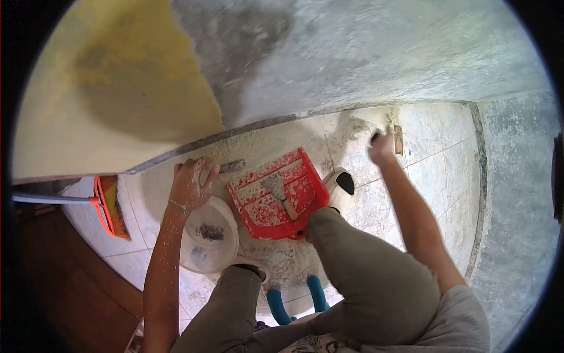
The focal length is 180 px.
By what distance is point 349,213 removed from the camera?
668mm

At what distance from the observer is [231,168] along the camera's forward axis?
1.792 ft

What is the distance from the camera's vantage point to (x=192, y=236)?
50.0 centimetres

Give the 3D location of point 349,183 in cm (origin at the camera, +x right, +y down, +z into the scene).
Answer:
(21.3, 2.1, 62.3)

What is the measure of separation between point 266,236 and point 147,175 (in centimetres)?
46.8

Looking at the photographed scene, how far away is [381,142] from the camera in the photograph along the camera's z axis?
474 millimetres

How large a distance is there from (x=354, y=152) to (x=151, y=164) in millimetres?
721

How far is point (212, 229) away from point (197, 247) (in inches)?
3.25

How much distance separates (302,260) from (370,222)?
0.318 metres

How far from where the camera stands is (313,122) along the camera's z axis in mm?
613

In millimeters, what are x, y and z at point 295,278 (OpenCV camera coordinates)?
(22, 394, 633)

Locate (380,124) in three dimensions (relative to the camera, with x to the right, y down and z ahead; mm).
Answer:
(379, -221, 665)

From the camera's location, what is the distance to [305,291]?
64.2 centimetres

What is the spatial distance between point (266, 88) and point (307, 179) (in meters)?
0.398

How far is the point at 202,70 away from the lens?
15.1cm

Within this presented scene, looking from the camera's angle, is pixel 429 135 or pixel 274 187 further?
pixel 429 135

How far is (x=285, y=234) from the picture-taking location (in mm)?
529

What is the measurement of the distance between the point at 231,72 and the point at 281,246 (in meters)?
0.578

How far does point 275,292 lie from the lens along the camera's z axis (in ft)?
2.019
